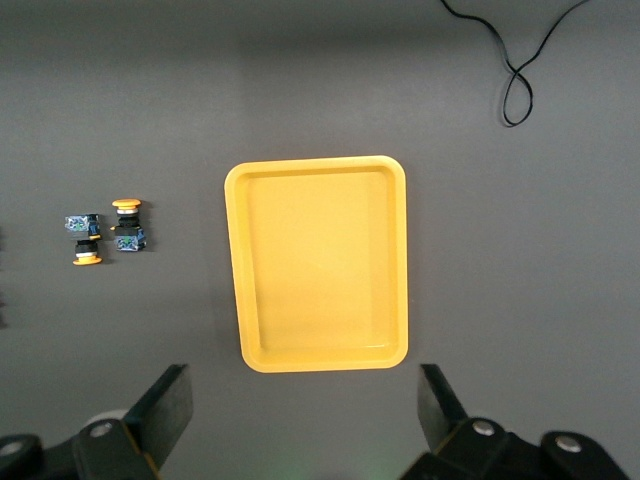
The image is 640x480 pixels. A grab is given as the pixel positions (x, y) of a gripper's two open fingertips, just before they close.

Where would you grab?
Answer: [[115, 223], [148, 226]]

